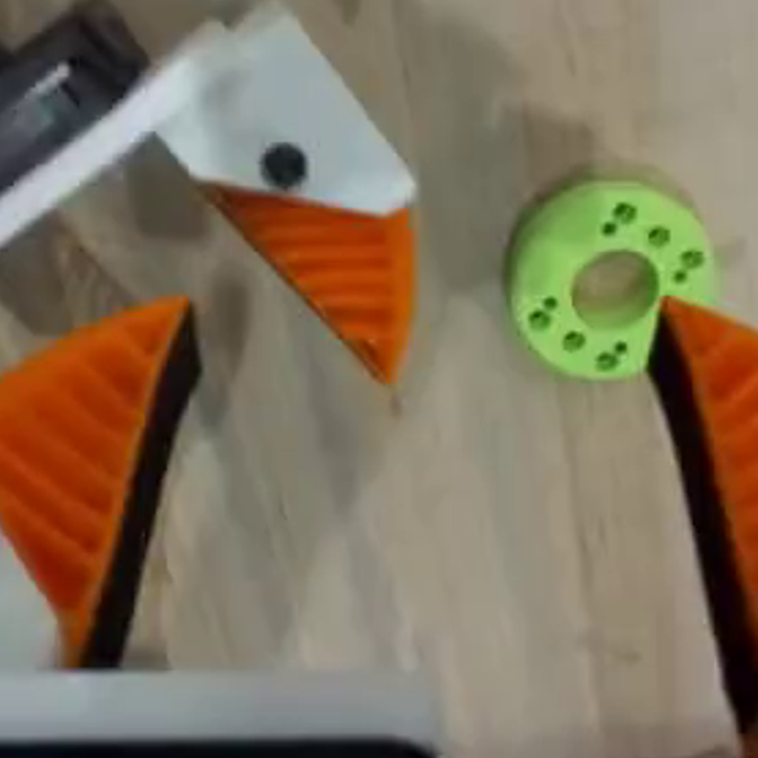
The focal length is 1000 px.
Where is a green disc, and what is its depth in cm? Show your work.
Pixel: (614, 253)
Opposite edges: (529, 346), (677, 204)
Size in the image = sqrt((677 - 529)^2 + (346 - 204)^2) = 205 px
Actual size: about 8.6 cm
Distance from the camera = focal length * actual size / size in the image = 1000 * 8.6 / 205 = 42.0 cm
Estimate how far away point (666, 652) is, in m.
0.524
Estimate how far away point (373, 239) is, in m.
0.254
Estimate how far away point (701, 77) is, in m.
0.418
